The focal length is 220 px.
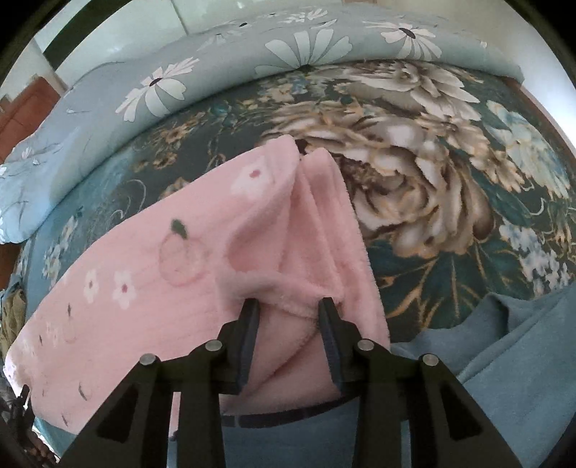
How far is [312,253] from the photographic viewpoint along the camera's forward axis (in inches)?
5.13

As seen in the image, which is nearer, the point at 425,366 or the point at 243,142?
the point at 425,366

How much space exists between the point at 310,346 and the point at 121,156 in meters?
0.411

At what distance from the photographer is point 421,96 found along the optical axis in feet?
0.693

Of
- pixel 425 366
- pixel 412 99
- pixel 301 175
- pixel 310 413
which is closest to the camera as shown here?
pixel 425 366

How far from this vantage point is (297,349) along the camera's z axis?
11.3cm

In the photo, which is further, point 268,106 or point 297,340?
point 268,106

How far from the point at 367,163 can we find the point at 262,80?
0.810 ft

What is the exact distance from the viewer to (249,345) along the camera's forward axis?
87 millimetres

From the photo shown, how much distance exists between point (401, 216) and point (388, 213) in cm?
1.1

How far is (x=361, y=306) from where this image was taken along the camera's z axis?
4.55 inches

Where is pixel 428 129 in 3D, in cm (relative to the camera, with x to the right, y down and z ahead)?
(16.1, -13.4, 18.5)

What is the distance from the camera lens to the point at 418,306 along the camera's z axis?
126 mm

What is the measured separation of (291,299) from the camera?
0.372ft

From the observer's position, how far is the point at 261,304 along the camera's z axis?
116mm

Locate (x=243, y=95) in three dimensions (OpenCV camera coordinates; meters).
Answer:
(-0.064, -0.225, 0.268)

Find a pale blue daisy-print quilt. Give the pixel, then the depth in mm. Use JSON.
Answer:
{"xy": [223, 72], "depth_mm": 249}

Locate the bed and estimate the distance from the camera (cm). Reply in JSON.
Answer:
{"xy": [450, 187], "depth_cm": 15.4}

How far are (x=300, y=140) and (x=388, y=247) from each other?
0.137 metres

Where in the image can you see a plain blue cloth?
(522, 353)
